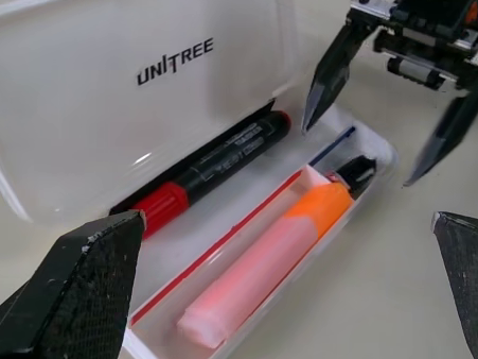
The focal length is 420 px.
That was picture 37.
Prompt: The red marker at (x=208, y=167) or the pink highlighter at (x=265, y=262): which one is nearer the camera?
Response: The pink highlighter is the nearer one.

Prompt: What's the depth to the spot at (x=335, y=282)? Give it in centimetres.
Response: That's 21.7 cm.

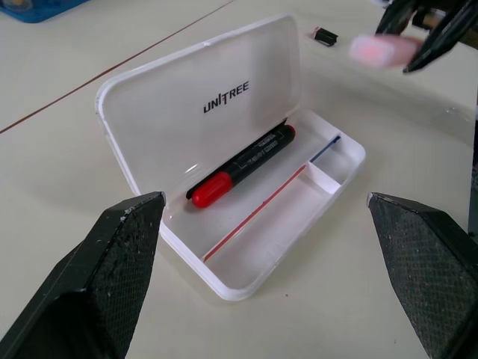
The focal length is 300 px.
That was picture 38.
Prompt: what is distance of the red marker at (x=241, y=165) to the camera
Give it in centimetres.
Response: It's roughly 24.0 cm from the lens.

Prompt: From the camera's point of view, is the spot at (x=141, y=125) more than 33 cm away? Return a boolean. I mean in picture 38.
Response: false

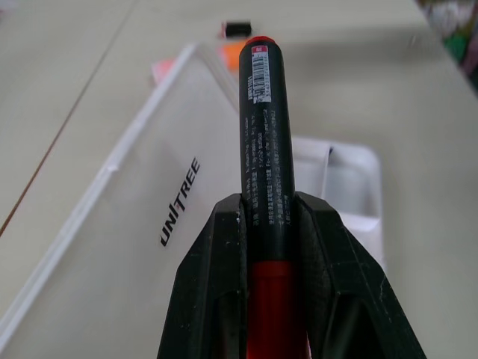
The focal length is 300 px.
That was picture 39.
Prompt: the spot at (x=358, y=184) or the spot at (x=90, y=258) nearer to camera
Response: The spot at (x=90, y=258) is nearer the lens.

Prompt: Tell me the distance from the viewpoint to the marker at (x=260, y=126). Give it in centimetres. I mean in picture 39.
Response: 9.7 cm, roughly.

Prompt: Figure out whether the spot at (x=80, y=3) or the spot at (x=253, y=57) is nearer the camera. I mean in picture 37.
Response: The spot at (x=80, y=3) is the nearer one.

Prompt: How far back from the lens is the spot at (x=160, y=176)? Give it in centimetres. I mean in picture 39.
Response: About 14.2 cm.

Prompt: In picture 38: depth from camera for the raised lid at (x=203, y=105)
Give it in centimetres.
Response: Approximately 21.7 cm.

